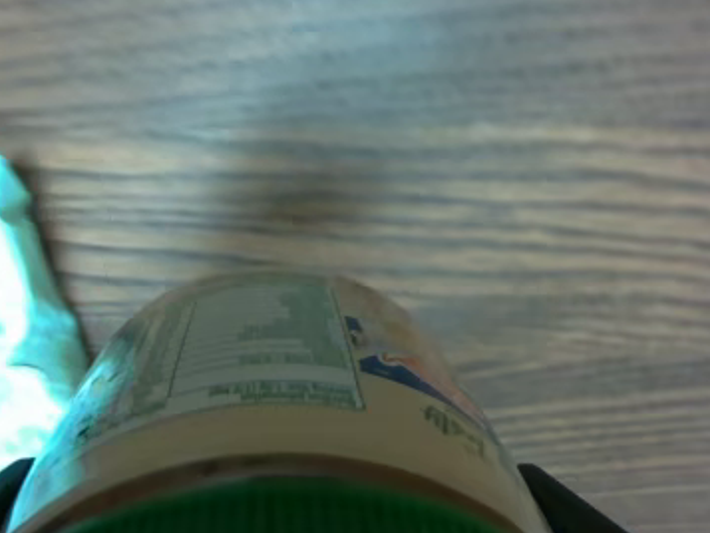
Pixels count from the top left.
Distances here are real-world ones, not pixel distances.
How far is it from the spot at pixel (263, 118) over to the spot at pixel (207, 78)? Reply in plain English.
Roughly 2.0 centimetres.
The spot at pixel (199, 6) — depth? Reply in plain English.
I'd estimate 18.2 centimetres.
The spot at pixel (233, 140) to the spot at pixel (667, 490), how far? Reply in plain English.
It comes to 17.7 centimetres.
Guess how far the spot at pixel (233, 140) is from the lens. Reply in plain English.
About 18.9 centimetres from the camera.
How much distance separates the camera from the spot at pixel (207, 78)? Reply in plain English.
Close to 18.5 centimetres.
